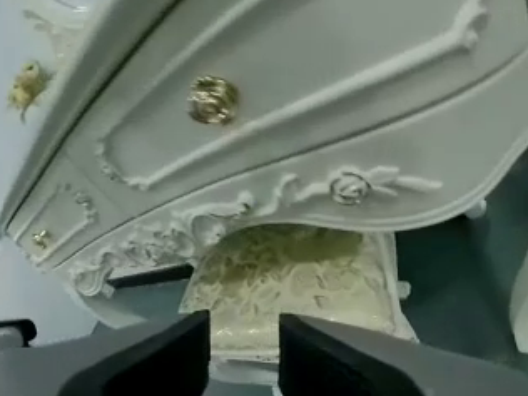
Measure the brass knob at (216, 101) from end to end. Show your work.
True size ≈ 2.8 cm
Edges: (189, 101), (238, 101)
Size in the image = 238 - 189 = 49 px
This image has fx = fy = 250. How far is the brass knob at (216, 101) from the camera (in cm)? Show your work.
Distance from the camera = focal length × true size / size in the image = 250 × 2.8 / 49 = 14.3 cm
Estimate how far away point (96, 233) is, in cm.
33.2
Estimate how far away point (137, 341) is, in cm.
6.7
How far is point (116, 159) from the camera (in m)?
0.228
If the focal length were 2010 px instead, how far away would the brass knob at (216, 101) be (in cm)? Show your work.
Distance from the camera = focal length × true size / size in the image = 2010 × 2.8 / 49 = 114.9 cm
